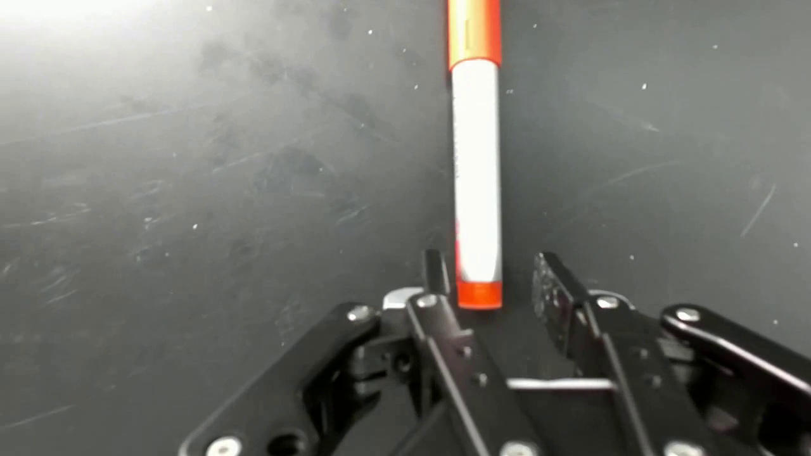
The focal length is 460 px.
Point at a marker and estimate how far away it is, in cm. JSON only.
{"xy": [476, 170], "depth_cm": 17.0}
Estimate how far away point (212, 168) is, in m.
0.180
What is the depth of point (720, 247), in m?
0.181
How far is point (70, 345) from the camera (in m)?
0.176
